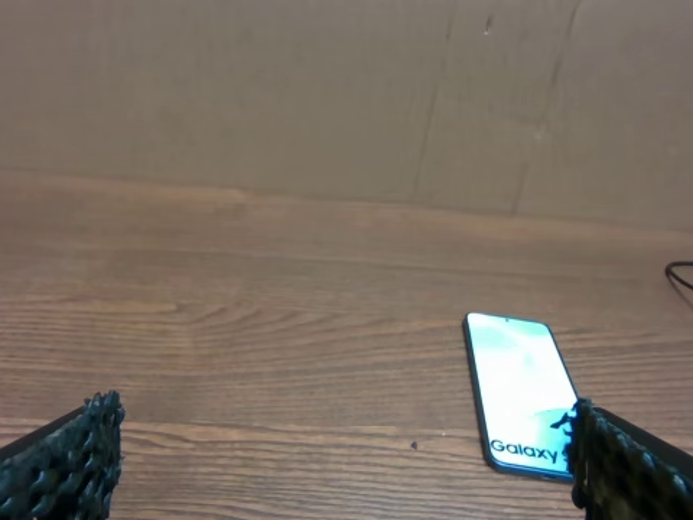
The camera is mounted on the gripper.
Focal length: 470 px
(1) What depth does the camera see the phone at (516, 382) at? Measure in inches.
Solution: 13.6in
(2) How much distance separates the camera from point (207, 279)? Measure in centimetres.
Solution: 42.4cm
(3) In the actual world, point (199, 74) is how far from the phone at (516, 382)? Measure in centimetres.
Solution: 47.0cm
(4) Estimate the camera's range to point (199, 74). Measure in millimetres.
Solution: 544mm
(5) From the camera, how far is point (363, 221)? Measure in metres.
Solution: 0.570m
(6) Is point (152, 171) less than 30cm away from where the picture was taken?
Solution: No
